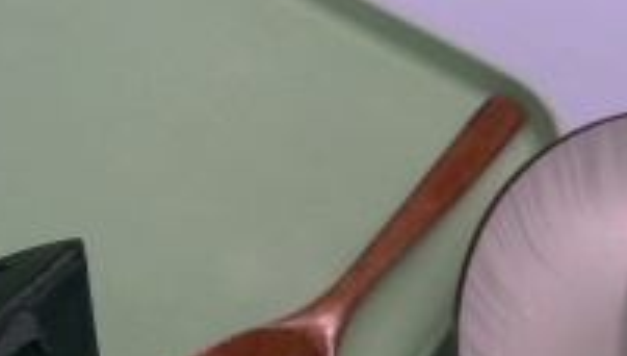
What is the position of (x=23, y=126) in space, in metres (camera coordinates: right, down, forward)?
(-0.099, -0.017, 0.243)

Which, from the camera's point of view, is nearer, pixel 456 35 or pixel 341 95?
pixel 341 95

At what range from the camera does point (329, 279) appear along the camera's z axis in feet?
0.673

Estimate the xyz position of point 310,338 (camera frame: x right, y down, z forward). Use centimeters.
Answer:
(-0.1, 4.3, 18.2)

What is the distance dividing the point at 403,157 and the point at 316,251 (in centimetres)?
4.9

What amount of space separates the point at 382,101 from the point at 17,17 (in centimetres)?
14.7

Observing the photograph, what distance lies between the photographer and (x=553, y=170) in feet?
0.656

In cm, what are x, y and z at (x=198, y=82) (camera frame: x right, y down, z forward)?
(-4.2, -3.5, 25.7)

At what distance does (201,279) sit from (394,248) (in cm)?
5.9

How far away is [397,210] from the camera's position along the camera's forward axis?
0.726 feet

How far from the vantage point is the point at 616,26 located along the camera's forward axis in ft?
0.933

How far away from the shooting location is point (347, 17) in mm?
276

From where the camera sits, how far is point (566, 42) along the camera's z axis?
0.277m

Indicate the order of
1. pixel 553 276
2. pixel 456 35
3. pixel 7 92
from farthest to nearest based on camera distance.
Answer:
pixel 456 35 > pixel 7 92 > pixel 553 276

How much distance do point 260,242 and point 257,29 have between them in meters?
0.099

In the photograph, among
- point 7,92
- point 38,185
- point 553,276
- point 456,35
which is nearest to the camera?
point 553,276

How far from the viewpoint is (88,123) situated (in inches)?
9.61

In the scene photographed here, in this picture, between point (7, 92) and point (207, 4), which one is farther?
point (207, 4)

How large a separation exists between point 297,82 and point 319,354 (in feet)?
0.373

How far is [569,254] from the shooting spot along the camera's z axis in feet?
0.656

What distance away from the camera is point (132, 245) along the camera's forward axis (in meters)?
0.213

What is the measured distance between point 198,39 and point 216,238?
93 mm

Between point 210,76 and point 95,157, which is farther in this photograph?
point 210,76
